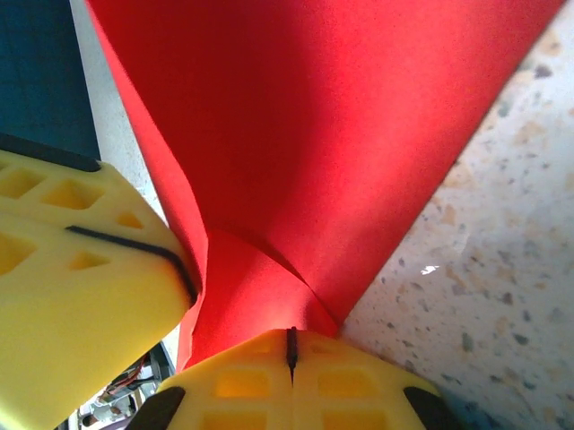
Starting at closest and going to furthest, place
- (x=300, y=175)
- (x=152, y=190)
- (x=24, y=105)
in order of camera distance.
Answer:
1. (x=300, y=175)
2. (x=152, y=190)
3. (x=24, y=105)

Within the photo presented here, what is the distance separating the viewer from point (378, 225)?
0.217 ft

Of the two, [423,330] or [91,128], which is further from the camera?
[91,128]

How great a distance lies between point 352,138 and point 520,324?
40 millimetres

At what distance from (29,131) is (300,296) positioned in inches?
27.13

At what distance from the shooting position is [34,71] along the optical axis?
0.569 m

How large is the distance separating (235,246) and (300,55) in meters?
0.050

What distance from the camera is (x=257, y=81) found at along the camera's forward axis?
0.246 ft

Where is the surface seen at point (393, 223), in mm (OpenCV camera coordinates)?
(19, 1, 64)

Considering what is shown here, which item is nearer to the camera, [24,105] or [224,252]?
[224,252]

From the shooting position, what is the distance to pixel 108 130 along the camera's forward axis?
43.8 cm

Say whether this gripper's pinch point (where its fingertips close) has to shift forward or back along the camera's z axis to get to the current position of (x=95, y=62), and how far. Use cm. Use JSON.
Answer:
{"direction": "forward", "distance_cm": 31.8}

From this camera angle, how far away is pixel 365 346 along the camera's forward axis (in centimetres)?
7.9

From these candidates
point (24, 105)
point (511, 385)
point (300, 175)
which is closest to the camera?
point (511, 385)

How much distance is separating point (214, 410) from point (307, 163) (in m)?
0.050

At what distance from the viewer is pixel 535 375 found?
0.048 m

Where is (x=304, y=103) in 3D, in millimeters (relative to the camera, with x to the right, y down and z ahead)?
(3, -23, 71)

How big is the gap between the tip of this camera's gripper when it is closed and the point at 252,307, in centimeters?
1.7

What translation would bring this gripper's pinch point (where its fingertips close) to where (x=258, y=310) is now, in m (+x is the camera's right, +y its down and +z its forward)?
(-0.010, -0.008, 0.007)

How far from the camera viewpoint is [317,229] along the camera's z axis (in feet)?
0.257

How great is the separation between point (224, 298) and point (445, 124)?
0.248ft

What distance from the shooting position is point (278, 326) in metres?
0.098

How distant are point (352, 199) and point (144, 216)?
43mm

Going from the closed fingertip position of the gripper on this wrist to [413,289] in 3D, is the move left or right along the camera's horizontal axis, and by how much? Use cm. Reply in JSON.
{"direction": "right", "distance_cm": 2.1}

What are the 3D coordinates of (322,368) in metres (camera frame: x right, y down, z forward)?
(0.007, 0.030, 0.070)

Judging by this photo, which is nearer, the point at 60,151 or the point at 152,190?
the point at 60,151

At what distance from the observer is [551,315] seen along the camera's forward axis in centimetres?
4.5
